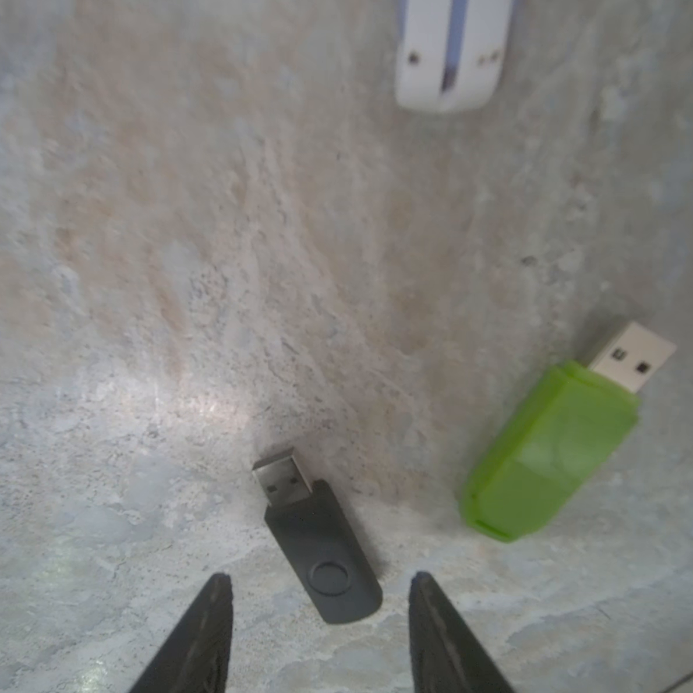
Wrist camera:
Fingertips to the black usb drive located at (x=324, y=555): how far? 13 mm.
From the wrist camera view, is the green drive located at (x=551, y=455) on the gripper's left side? (Y/N) N.
Tell me how much farther the gripper must advance to line up with the green drive located at (x=551, y=455). 9 mm.
